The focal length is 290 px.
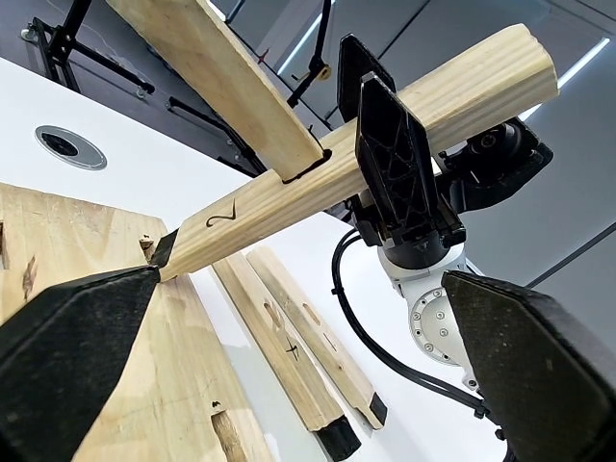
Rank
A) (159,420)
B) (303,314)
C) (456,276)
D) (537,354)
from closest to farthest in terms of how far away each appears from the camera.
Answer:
(537,354) < (456,276) < (159,420) < (303,314)

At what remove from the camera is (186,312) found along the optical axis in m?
0.20

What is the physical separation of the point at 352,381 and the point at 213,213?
0.723ft

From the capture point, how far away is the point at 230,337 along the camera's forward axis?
0.817 feet

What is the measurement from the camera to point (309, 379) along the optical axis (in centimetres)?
24.8

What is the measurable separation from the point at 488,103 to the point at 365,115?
0.06 m

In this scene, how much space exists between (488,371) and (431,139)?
3.95 inches

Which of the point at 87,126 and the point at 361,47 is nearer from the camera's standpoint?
the point at 361,47

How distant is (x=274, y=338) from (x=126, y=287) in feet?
0.65

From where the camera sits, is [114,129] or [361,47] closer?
[361,47]

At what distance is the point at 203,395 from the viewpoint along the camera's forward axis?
0.17m

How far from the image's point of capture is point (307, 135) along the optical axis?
0.15 metres

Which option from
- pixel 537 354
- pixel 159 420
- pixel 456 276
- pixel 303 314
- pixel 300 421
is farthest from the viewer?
pixel 303 314

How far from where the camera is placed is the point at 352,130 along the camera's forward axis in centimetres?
15.8

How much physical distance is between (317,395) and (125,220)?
0.669ft

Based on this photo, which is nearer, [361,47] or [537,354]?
[537,354]

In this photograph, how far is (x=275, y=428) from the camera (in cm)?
21.6

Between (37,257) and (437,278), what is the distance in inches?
10.14

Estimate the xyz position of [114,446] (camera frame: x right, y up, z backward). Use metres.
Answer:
(-0.082, -0.082, -0.124)

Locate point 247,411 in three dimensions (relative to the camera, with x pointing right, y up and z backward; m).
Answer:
(-0.037, -0.099, -0.183)

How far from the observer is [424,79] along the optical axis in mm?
146

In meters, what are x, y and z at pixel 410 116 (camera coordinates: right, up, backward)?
(0.043, 0.056, -0.122)

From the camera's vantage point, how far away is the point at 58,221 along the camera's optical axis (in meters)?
0.18
